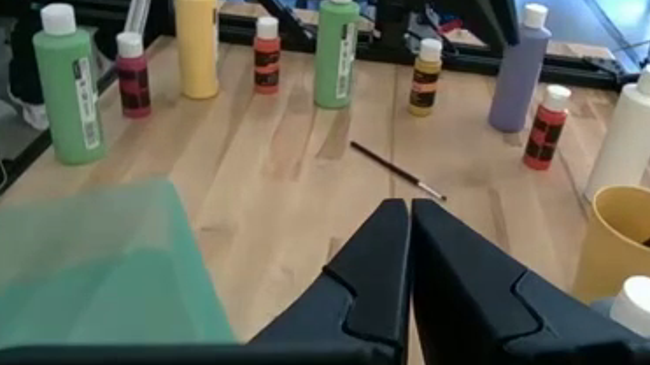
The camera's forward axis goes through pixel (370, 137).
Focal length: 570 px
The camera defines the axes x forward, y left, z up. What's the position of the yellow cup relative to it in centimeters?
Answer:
(47.7, -22.8, -6.7)
